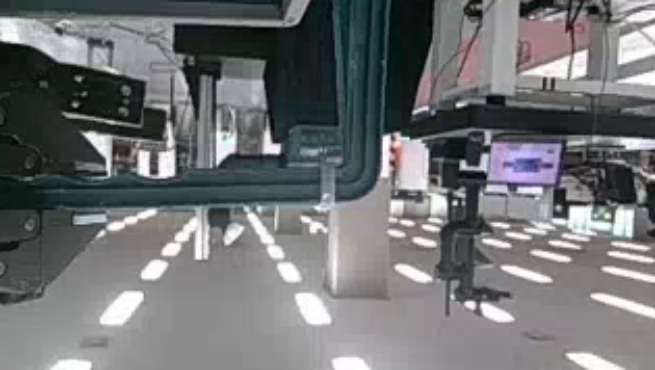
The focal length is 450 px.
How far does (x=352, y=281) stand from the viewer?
199.02 inches

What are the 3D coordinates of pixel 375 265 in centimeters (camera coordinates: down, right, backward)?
(89.7, 51.8, -507.5)

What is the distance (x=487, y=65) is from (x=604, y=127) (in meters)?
0.533

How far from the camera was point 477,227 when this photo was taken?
2.198 metres

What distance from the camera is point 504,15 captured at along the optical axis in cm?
179.0

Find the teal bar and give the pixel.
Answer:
(354, 69)

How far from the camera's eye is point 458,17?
7.173 ft

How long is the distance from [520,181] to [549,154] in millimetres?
161

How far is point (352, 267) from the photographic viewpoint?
198.71 inches

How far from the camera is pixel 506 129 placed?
184.7 cm

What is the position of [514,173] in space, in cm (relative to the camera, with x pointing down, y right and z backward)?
(-4.7, 78.1, -197.7)

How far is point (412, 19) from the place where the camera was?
218.1cm

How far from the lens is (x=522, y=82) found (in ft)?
6.280
